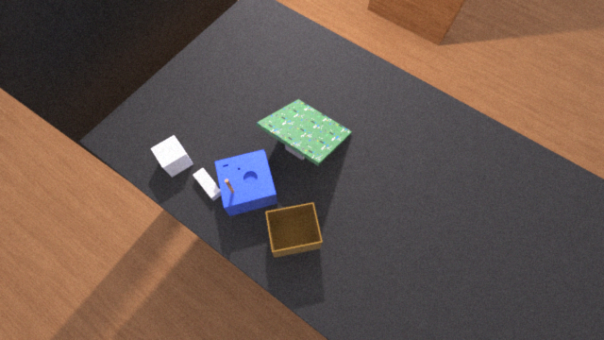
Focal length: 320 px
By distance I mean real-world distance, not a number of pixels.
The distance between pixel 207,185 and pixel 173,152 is 11 cm.
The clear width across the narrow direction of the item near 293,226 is 8 cm.
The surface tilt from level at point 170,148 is 0 degrees.
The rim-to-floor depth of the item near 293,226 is 8 cm.
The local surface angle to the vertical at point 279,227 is 90 degrees.
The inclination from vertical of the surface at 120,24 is 0 degrees.
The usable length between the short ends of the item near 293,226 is 10 cm.
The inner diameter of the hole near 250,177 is 3 cm.
